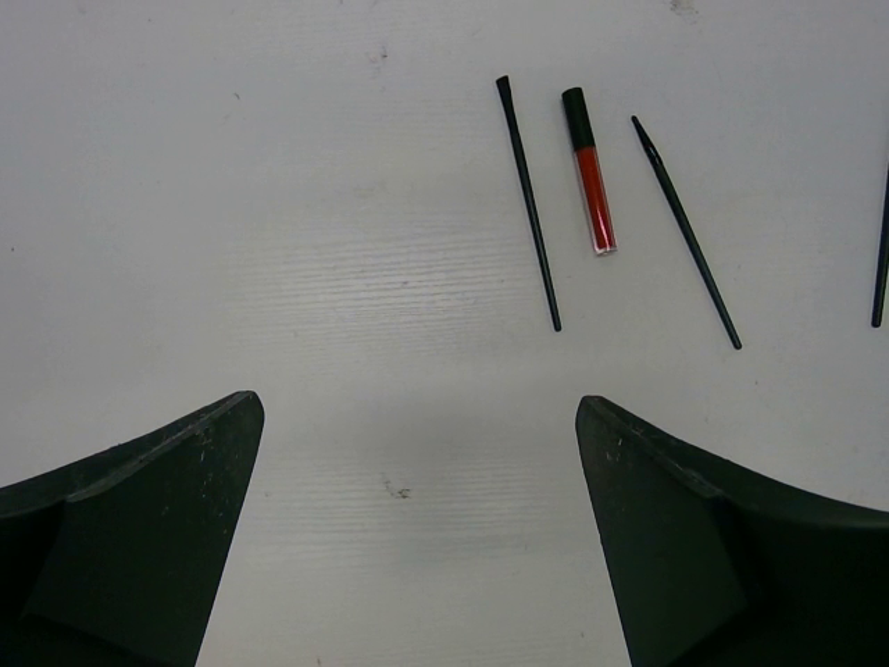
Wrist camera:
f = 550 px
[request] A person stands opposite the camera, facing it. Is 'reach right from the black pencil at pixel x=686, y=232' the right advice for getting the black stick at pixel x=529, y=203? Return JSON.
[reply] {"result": "yes"}
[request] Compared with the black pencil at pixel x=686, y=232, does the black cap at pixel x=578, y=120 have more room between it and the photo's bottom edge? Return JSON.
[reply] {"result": "yes"}
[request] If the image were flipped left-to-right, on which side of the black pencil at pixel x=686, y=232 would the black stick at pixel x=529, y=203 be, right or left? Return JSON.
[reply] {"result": "right"}
